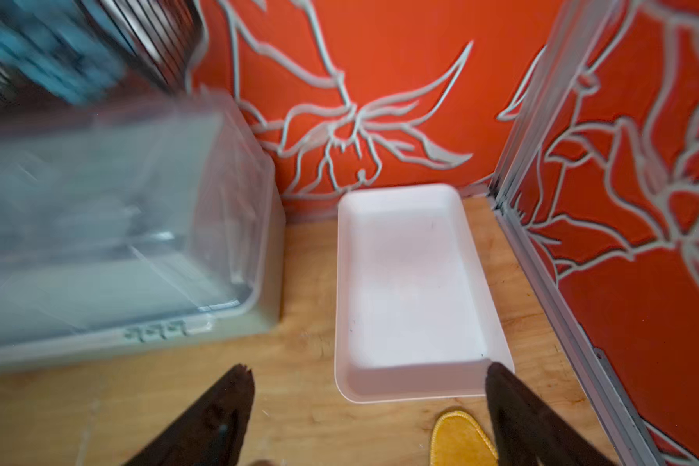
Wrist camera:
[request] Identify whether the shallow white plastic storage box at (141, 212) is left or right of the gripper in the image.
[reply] left
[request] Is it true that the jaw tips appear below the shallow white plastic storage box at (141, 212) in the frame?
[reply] yes
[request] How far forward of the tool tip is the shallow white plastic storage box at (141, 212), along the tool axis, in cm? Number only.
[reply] 13.1
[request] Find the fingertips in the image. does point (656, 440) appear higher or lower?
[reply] lower
